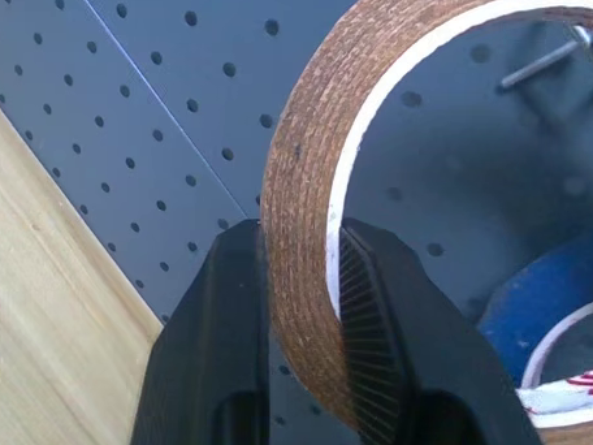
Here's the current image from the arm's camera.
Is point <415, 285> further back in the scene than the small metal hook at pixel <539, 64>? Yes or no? no
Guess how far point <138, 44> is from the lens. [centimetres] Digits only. 20.5
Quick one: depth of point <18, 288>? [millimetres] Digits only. 225
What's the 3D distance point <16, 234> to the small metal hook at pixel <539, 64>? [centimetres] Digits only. 22.5
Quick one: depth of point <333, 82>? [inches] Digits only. 3.5
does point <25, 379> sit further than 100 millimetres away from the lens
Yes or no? yes
